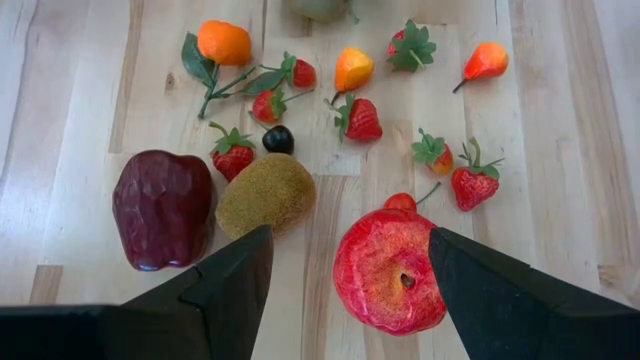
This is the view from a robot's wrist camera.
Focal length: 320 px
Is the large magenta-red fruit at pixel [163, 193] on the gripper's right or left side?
left

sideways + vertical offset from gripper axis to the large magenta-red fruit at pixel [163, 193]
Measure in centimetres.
11.3 cm left and 2.2 cm down

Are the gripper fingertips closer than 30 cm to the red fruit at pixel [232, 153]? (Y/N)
Y

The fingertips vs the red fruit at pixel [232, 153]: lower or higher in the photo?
lower

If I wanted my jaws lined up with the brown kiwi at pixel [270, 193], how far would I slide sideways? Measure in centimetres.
4.5 cm left

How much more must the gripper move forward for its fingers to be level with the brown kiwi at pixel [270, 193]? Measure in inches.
3.9 in

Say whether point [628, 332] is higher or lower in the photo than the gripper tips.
lower

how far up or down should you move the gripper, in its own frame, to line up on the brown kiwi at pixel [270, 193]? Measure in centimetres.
2.3 cm down

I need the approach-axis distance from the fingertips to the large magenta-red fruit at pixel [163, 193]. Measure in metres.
0.097 m

